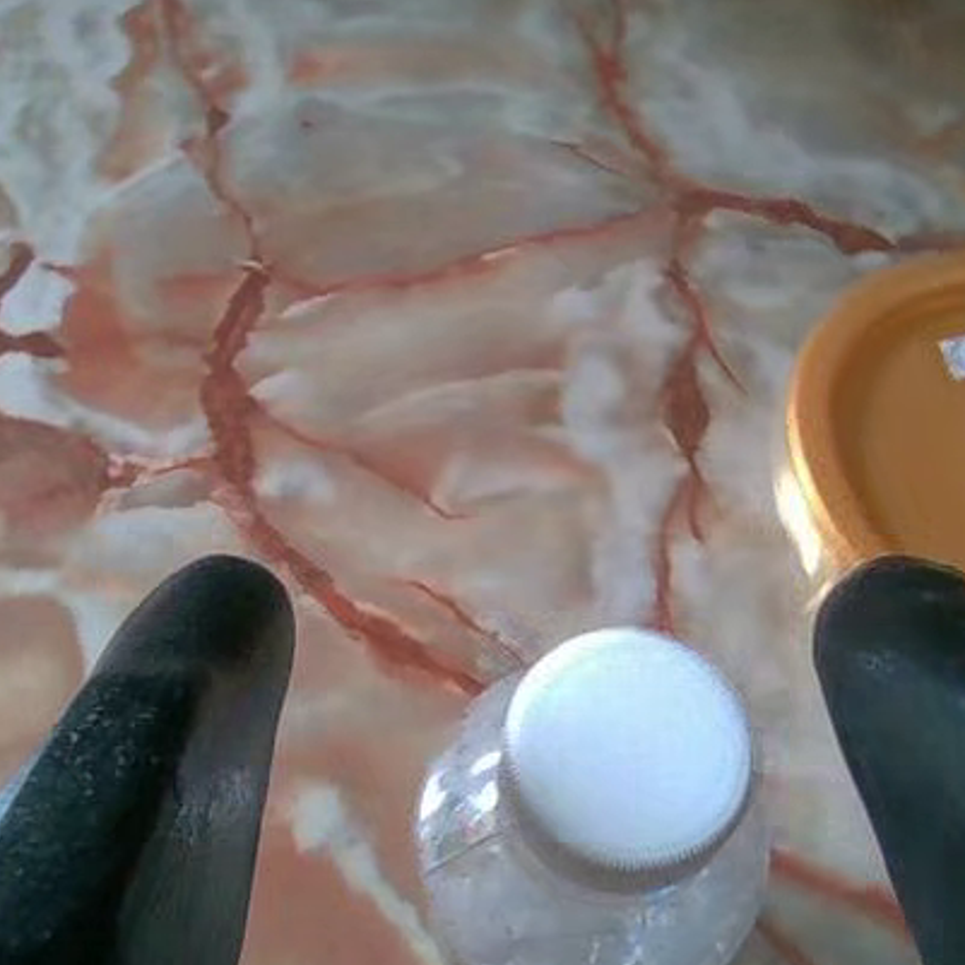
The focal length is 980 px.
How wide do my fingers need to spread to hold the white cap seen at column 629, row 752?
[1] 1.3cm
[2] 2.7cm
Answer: [2] 2.7cm
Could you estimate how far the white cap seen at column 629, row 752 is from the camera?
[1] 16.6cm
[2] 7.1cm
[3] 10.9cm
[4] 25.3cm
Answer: [3] 10.9cm
